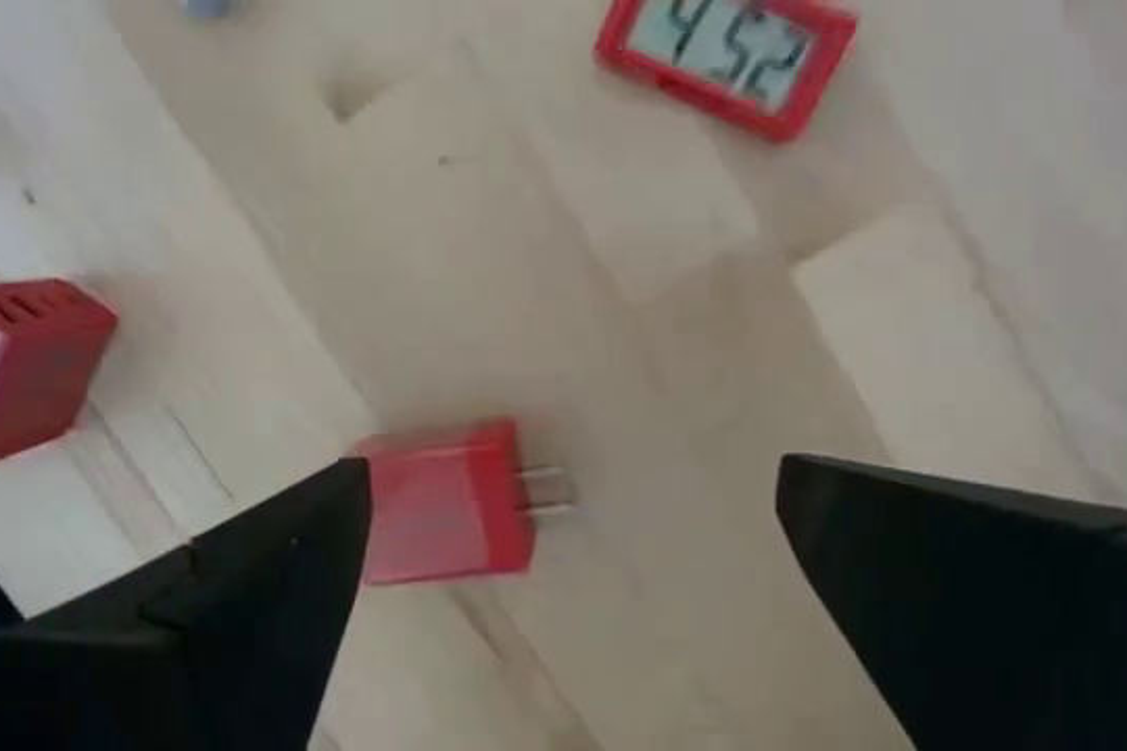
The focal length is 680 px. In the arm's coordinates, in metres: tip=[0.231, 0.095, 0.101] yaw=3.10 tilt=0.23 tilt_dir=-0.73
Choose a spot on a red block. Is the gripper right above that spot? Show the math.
Red block: at (9, 361)
Going straight down, the gripper lands at: (616, 356)
Error right in the image ≈ -0.184 m
Error up in the image ≈ -0.001 m
Image right, in the arm's axes = (cos(yaw), sin(yaw)) = (cos(3.10), sin(3.10)) = (-0.999, 0.042)
Image up, in the arm's axes = (-sin(yaw), cos(yaw)) = (-0.042, -0.999)
Move = error right × image right + error up × image up = -0.184 × (-0.999, 0.042) + (-0.001) × (-0.042, -0.999) = (0.184, -0.007) m
Goal = tip + move = (0.231, 0.095) + (0.184, -0.007) = (0.415, 0.088) m
Distance to move = √(0.184² + (-0.007)²) = 0.184 m
Lined up (within 0.02 m)? 0.184 ≥ 0.02, so no
